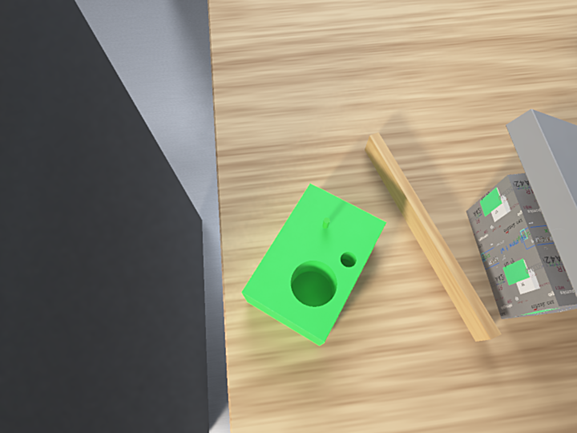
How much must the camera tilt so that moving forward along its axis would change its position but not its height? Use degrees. 68°
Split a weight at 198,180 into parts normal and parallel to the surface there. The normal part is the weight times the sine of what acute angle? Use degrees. 90°
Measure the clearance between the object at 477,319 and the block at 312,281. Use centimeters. 3.4 centimetres
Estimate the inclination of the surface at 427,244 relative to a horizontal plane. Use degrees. 90°
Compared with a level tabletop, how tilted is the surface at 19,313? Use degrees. 90°
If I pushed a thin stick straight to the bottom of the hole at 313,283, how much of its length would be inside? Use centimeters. 3.3 centimetres
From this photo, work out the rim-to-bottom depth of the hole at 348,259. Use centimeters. 1.9 centimetres
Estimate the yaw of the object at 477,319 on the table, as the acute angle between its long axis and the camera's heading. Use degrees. 23°
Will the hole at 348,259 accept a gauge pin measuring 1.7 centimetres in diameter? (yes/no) No
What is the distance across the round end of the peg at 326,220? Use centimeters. 0.5 centimetres
